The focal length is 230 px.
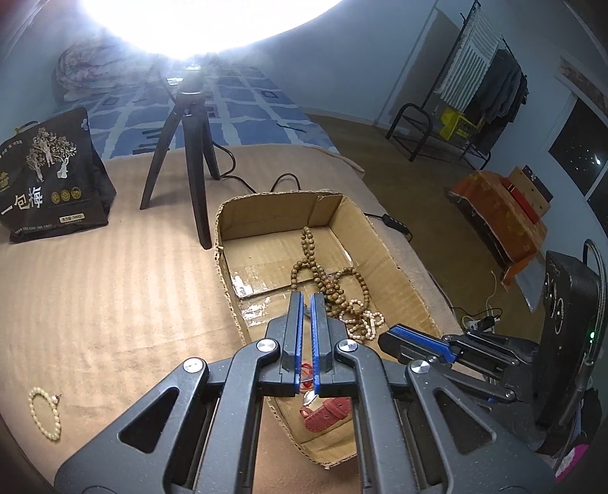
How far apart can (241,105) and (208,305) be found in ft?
2.02

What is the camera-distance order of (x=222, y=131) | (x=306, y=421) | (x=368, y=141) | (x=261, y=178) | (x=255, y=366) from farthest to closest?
(x=368, y=141)
(x=222, y=131)
(x=261, y=178)
(x=306, y=421)
(x=255, y=366)

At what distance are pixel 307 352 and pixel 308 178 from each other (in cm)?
29.9

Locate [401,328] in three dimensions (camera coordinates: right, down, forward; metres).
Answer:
(0.076, 0.069, 0.163)

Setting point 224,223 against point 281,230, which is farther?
point 281,230

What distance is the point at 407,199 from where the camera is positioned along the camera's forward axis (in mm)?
1181

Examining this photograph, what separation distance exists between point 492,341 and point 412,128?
7.727 ft

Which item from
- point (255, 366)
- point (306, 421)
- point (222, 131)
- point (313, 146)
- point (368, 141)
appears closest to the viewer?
point (255, 366)

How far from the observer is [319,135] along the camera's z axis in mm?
581

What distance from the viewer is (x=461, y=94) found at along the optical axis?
1281mm

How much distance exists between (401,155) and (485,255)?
94.4 centimetres

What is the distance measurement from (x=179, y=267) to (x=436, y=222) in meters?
1.23

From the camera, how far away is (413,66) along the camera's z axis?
1.41 m

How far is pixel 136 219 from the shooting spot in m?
0.26

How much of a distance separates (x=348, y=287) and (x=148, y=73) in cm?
98.6

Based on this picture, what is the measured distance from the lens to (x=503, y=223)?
3.433ft

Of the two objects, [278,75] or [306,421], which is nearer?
[306,421]

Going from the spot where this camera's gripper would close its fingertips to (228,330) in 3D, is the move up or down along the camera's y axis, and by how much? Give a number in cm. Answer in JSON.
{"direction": "down", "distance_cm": 5.5}

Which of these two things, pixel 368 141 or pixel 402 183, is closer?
pixel 402 183

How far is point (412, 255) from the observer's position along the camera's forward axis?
1.238 ft

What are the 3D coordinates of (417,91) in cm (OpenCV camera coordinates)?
(102.6, -134.5, 162.8)

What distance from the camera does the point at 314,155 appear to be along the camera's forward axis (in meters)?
0.48

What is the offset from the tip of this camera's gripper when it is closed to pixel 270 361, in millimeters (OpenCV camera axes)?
(-12, 8, -56)

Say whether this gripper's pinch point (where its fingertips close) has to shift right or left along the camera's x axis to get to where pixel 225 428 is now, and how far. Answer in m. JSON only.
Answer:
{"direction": "left", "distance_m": 0.019}

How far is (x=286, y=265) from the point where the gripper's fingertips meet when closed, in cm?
14.3

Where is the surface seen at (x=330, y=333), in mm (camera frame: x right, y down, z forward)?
(11, 38, 90)

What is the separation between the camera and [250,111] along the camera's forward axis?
58.6 cm
